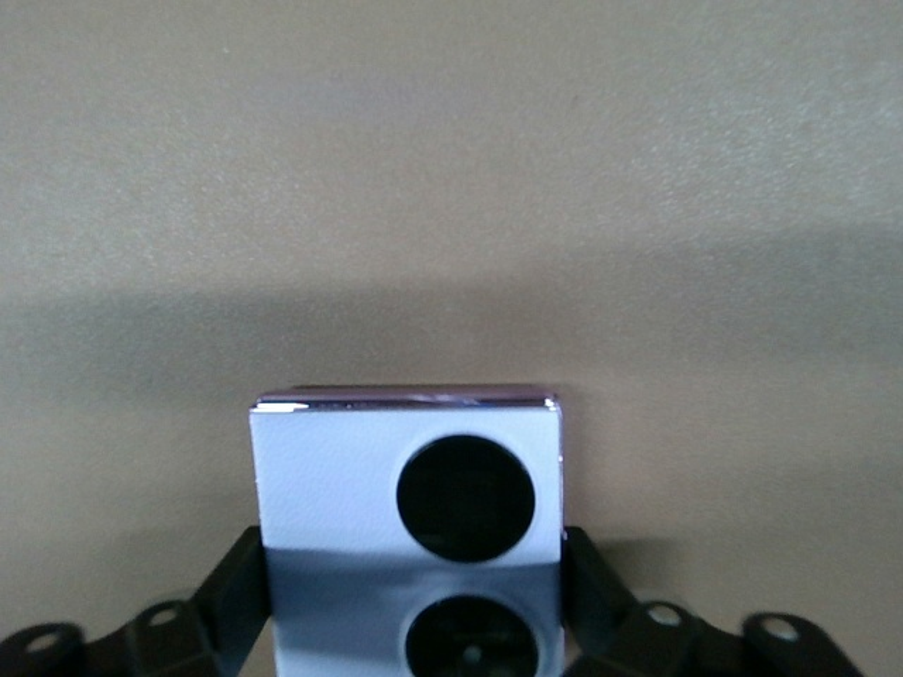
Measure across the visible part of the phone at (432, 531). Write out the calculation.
Actual size ≈ 6.9 cm
Edges: (261, 531), (560, 531)
Size in the image = 560 − 261 = 299 px
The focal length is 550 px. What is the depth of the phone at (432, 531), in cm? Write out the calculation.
Depth = focal length × actual size ÷ size in the image = 550 × 6.9 ÷ 299 = 12.7 cm
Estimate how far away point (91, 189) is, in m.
0.138
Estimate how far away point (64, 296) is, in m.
0.143
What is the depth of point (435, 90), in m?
0.127
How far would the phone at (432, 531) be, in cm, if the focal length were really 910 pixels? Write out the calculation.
Depth = focal length × actual size ÷ size in the image = 910 × 6.9 ÷ 299 = 21.0 cm
